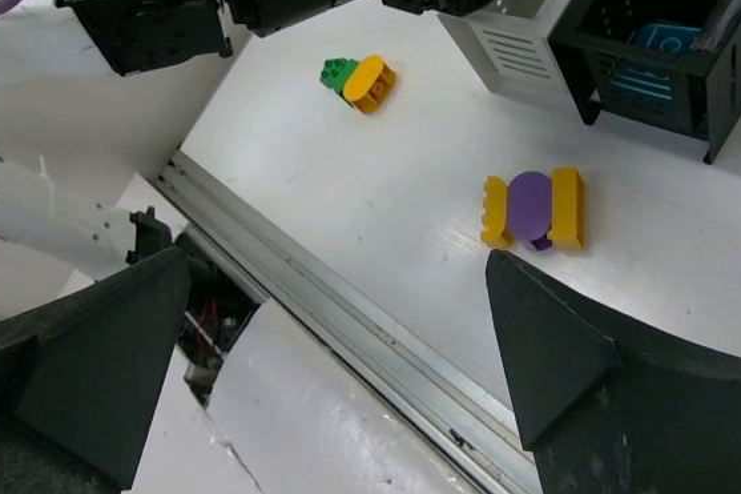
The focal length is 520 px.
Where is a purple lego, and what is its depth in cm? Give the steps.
Pixel: (528, 191)
Edges: (529, 172), (529, 243)
Apparent size = 243 - 172 = 71 px
Actual size: about 6.2 cm
Depth = focal length * actual size / apparent size = 520 * 6.2 / 71 = 45.4 cm
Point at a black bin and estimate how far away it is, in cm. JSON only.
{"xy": [661, 36], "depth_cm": 39.4}
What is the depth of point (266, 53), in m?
0.79
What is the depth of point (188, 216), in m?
0.76
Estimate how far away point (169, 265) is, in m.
0.14
